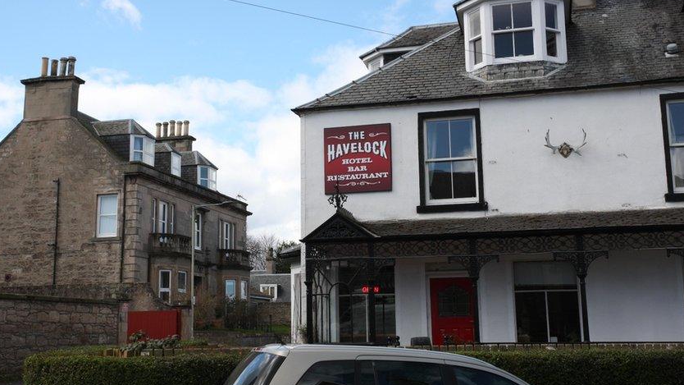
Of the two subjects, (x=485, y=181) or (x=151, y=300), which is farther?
(x=151, y=300)

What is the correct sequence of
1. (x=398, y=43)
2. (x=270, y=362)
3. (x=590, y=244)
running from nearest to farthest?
(x=270, y=362)
(x=590, y=244)
(x=398, y=43)

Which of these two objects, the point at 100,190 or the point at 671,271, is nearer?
the point at 671,271

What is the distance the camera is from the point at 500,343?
1368cm

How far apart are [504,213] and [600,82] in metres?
3.54

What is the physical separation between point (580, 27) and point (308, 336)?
401 inches

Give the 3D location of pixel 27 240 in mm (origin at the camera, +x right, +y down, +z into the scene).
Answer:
(-14266, 2196, 33588)

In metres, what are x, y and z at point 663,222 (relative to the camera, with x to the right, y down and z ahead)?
(6.25, 0.59, 14.66)

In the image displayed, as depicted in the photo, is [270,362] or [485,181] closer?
[270,362]

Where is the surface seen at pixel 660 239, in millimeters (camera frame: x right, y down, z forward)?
(6243, 916, 14760)

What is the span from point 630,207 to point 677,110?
7.83 ft

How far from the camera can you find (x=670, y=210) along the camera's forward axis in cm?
1544

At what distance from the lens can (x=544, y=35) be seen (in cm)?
1721

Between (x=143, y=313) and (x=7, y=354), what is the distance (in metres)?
5.50

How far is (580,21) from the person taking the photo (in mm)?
18883

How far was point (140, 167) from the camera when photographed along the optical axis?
3347cm

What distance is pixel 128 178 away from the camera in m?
33.3

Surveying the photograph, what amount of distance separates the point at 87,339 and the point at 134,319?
6.16 feet

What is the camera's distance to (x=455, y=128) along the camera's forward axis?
55.4 feet

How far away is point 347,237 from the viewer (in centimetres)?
1548

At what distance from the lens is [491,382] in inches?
289

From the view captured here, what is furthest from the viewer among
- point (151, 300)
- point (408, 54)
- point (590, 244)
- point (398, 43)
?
point (151, 300)

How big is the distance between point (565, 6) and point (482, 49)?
2.44 metres
